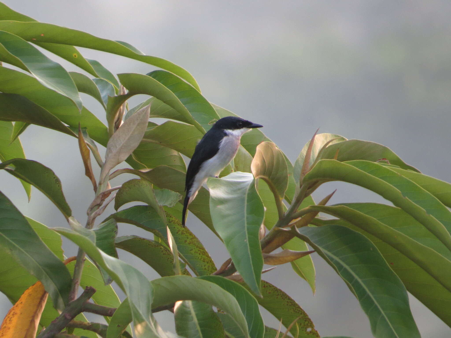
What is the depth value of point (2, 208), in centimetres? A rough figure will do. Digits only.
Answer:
46
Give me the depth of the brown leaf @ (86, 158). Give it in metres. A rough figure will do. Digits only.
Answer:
0.48
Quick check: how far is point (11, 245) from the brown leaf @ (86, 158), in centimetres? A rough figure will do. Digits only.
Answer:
9
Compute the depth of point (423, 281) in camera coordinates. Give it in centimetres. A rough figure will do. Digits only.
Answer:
44
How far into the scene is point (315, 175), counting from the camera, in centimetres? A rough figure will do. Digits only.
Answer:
44
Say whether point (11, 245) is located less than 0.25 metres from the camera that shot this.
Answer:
No
